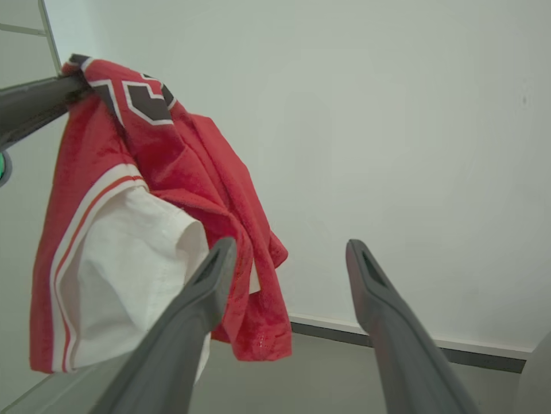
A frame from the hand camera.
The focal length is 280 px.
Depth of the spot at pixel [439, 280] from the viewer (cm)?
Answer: 60.5 centimeters
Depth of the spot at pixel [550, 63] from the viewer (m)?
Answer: 0.420 meters
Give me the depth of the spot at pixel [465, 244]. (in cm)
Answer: 55.7 centimeters
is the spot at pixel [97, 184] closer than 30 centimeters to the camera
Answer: yes
